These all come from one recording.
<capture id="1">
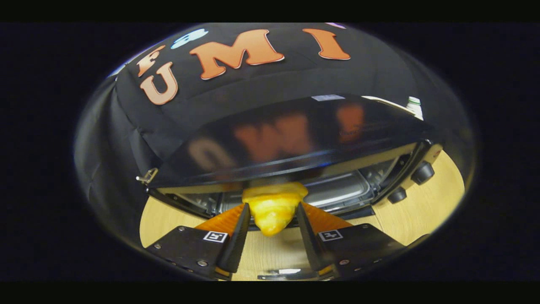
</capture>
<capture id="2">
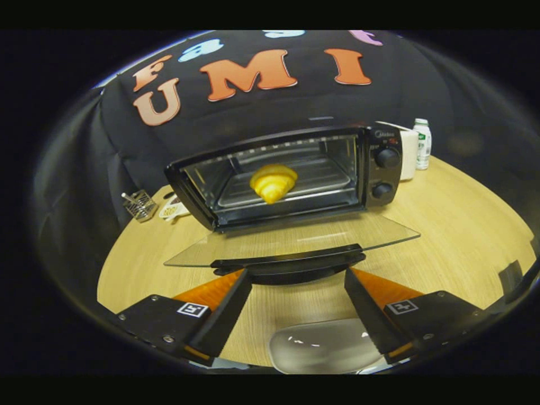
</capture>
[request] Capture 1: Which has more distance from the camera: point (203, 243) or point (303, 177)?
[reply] Point (303, 177).
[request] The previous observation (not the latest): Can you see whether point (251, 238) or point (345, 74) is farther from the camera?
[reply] Point (345, 74).
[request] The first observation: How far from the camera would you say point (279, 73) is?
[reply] 483 millimeters.
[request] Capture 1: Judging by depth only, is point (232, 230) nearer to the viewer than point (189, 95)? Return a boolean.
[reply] True
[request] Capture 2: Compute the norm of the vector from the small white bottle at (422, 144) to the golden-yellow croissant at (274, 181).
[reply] 439 millimeters.
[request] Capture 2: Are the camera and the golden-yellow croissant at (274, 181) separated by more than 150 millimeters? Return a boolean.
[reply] True
